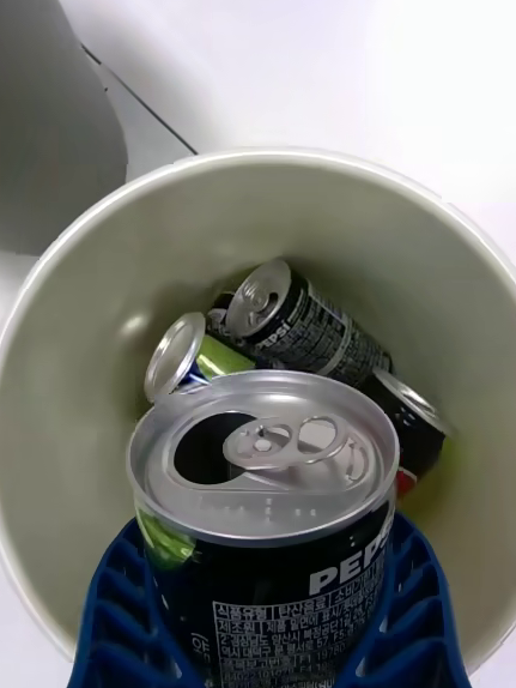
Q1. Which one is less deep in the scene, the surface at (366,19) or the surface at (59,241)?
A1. the surface at (59,241)

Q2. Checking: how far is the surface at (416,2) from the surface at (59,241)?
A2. around 396mm

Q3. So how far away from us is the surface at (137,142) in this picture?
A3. around 402mm

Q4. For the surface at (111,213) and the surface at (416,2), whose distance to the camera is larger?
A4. the surface at (416,2)

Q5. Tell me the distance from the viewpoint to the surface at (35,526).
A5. around 180mm

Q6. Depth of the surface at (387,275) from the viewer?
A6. around 230mm

